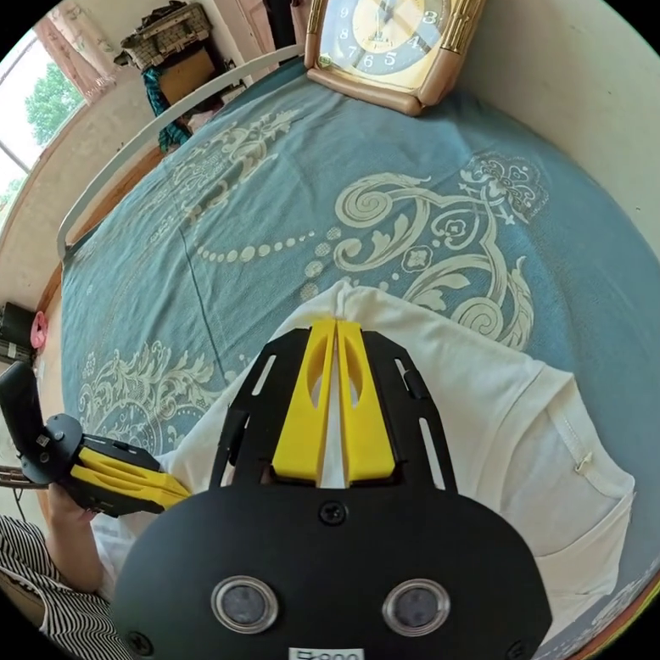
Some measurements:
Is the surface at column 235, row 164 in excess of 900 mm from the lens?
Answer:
nope
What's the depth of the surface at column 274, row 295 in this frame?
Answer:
324 mm
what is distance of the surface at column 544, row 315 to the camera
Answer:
229 mm
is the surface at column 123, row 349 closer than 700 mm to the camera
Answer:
yep
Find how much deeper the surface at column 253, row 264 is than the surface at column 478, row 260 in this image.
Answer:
80 mm
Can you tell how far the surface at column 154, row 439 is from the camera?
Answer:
310 mm
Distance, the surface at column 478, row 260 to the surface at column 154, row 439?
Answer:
558 mm
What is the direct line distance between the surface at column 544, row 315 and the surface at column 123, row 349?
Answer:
717 mm
